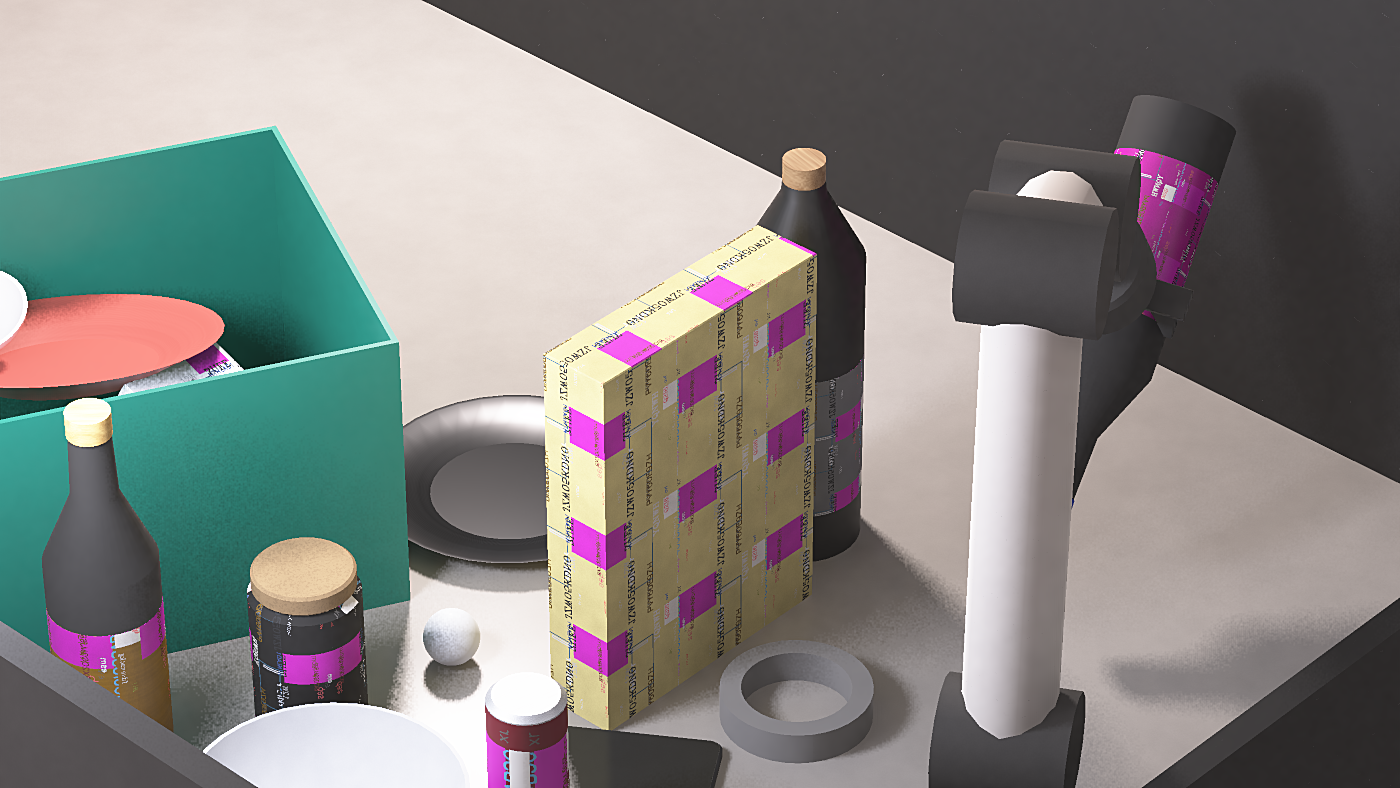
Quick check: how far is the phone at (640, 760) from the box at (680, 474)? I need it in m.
They're about 0.20 metres apart.
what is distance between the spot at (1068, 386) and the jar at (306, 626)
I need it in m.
That's roughly 0.57 metres.
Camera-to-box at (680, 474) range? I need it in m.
Approximately 3.19 metres.
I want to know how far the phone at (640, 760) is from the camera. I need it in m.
3.21 metres or so.
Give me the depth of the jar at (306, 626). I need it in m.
About 3.16 metres from the camera.
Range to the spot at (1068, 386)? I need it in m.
Its depth is about 2.91 metres.
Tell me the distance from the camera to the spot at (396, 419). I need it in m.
The depth is 3.28 metres.
